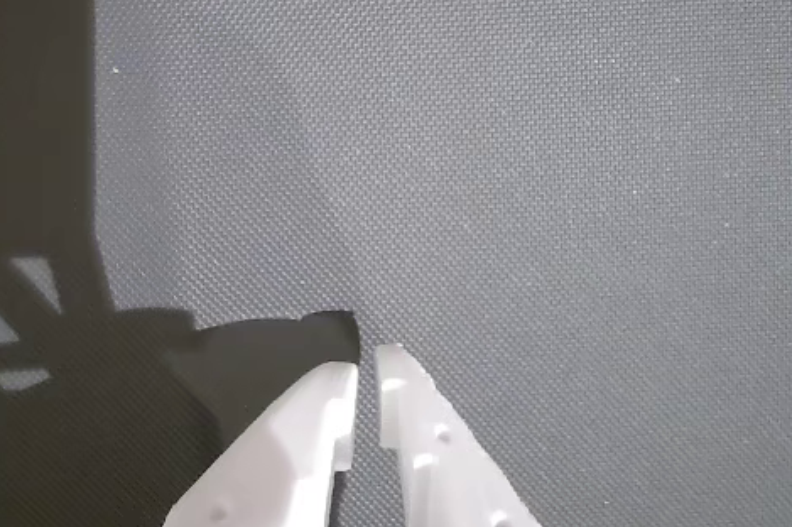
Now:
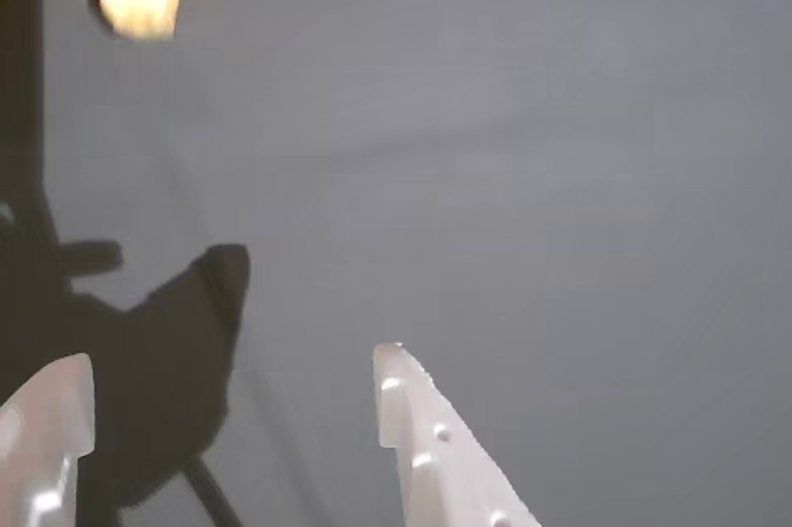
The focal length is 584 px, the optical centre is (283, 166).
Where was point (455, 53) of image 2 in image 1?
out of view
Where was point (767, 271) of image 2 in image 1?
out of view
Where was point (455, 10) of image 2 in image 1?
out of view
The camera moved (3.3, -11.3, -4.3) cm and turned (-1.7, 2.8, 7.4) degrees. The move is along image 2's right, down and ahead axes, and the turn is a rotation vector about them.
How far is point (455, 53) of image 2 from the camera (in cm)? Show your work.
Match in image 1: out of view, so can't triangulate
Estimated depth ≈ 15.5 cm
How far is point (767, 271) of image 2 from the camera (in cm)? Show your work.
Match in image 1: out of view, so can't triangulate
Estimated depth ≈ 16.6 cm
